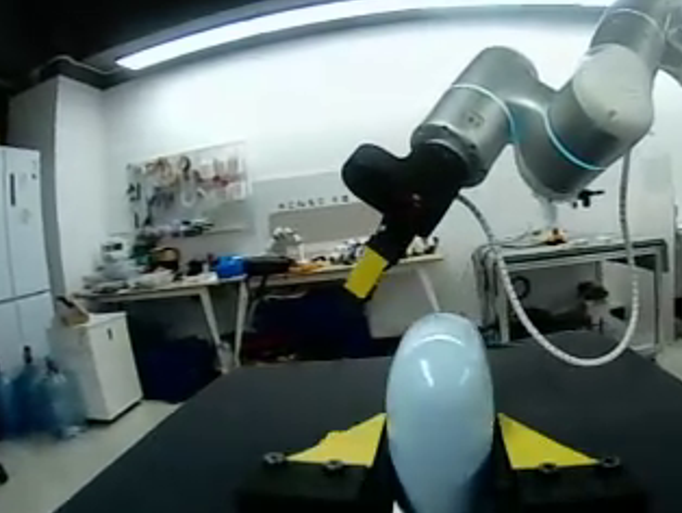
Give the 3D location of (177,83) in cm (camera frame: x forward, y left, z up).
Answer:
(356.9, 146.9, 142.9)

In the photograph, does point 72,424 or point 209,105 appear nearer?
point 72,424

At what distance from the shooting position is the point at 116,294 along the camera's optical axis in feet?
9.927

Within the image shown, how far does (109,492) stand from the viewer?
1.324 ft

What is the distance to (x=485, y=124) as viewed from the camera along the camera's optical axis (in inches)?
18.12

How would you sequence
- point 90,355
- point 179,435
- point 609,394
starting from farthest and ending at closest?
point 90,355, point 179,435, point 609,394

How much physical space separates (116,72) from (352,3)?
235.7 cm

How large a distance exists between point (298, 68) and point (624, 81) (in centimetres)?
330.7

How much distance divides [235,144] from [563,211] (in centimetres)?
244.0

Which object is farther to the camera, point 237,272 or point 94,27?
point 94,27

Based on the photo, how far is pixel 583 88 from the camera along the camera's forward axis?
0.374m

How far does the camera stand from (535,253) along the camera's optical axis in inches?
86.69

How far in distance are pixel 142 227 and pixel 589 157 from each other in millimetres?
3784

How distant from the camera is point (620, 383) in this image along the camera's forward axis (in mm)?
483

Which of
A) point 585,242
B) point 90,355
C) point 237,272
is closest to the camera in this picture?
point 585,242

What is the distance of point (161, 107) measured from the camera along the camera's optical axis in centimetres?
359.7

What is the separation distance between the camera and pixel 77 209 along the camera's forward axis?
3378 millimetres

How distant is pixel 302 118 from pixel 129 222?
5.748 ft

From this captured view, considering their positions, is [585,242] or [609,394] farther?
[585,242]

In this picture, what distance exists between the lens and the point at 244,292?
9.247ft

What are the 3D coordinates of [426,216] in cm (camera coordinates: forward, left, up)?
(41.7, -7.9, 3.7)

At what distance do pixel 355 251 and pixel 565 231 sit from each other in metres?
1.405

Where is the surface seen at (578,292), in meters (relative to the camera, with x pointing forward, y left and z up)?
(2.832, -1.615, -0.256)
